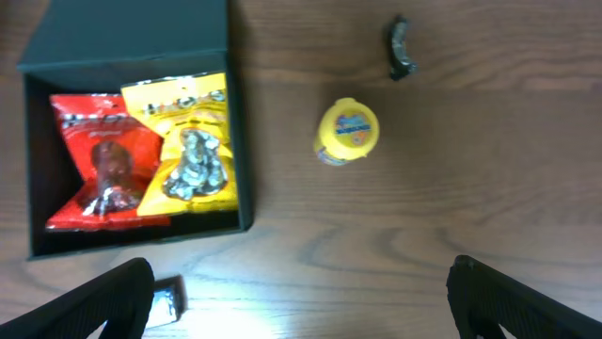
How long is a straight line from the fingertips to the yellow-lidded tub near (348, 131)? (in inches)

8.4 in

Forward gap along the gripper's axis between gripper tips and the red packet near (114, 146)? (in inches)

8.7 in

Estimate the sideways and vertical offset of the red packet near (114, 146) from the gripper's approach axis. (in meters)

Left: 0.192 m, down: 0.039 m

